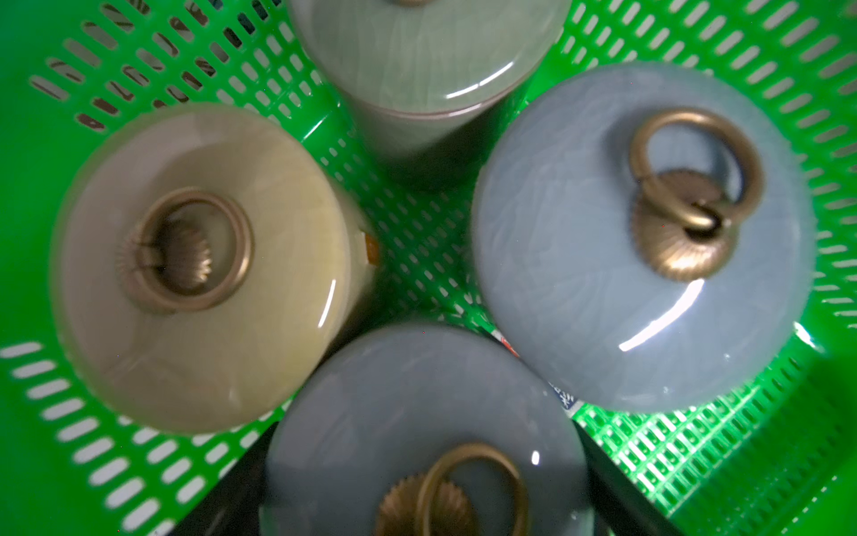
Which side of the image centre has room free of the basket @ (696, 464), left or right?
left
Is a small leftward camera yaw a good way to centre the basket @ (696, 464)?
no
